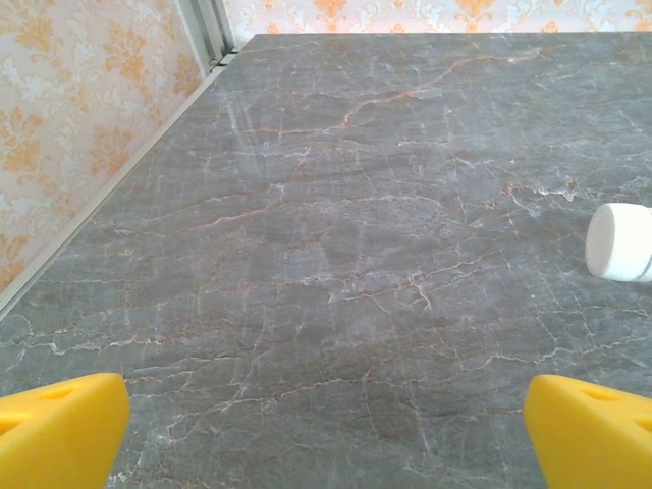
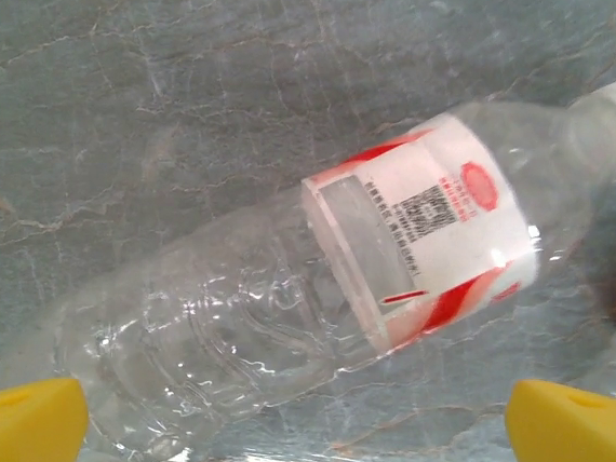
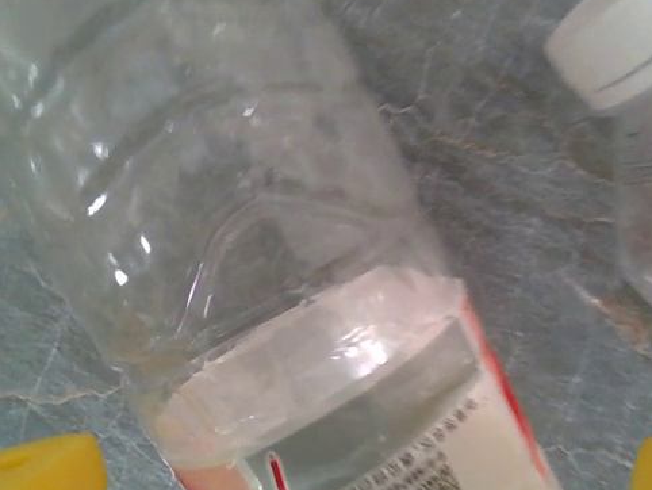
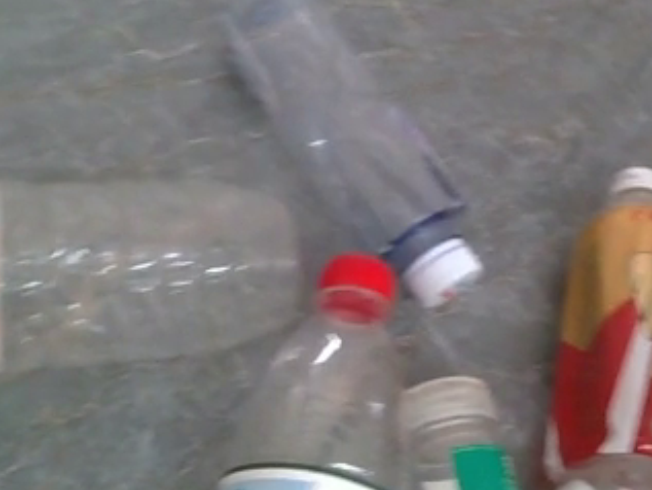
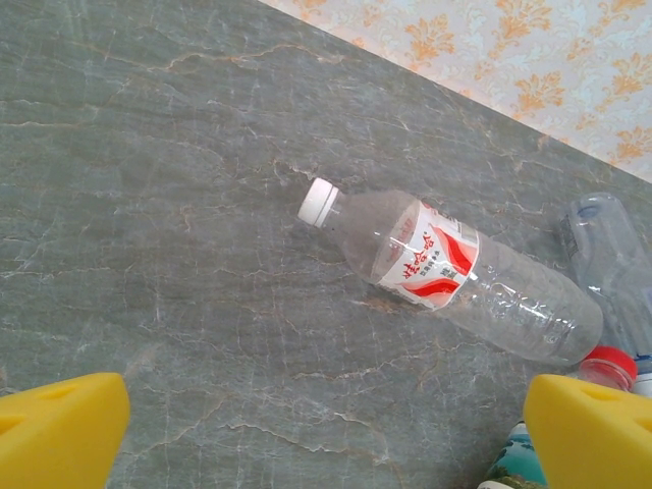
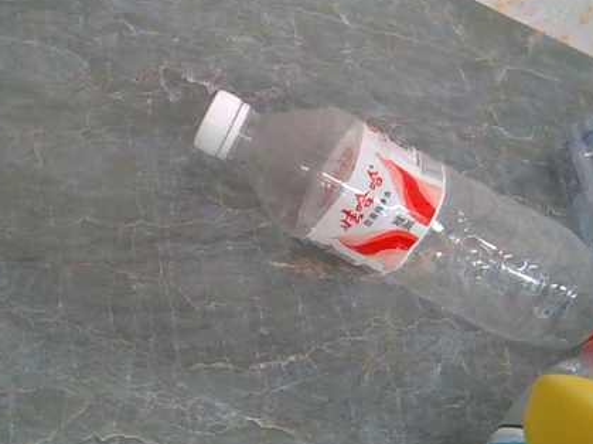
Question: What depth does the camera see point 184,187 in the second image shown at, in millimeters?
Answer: Roughly 176mm

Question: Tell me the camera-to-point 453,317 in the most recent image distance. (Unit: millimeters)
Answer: Roughly 325mm

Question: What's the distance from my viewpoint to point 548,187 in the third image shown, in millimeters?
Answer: Roughly 146mm

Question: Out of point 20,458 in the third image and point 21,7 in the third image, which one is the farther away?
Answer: Point 21,7 in the third image

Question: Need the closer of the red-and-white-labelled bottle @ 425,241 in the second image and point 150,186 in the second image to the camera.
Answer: The red-and-white-labelled bottle @ 425,241 in the second image

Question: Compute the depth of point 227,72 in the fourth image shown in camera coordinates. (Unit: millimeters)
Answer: Roughly 430mm

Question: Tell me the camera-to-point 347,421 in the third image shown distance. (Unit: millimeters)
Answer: Roughly 80mm

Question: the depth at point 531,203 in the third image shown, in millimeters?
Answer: Roughly 145mm

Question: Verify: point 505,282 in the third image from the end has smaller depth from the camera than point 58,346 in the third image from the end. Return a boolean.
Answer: False

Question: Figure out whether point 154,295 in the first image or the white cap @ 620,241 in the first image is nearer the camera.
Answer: The white cap @ 620,241 in the first image

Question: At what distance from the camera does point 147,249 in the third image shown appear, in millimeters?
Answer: Roughly 132mm

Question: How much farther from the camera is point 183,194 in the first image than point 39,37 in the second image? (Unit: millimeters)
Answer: 103mm

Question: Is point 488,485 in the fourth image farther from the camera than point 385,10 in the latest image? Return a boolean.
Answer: False

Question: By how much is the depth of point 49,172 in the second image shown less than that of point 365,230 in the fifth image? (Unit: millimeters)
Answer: 92mm

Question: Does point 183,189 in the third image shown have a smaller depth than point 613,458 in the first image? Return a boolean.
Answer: False

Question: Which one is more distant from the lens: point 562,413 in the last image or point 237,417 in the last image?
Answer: Point 237,417 in the last image

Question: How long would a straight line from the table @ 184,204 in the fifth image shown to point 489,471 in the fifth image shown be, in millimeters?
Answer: Roughly 263mm

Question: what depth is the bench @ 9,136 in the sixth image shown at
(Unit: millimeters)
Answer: Roughly 264mm

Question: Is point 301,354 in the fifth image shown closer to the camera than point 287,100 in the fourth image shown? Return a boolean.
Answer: True

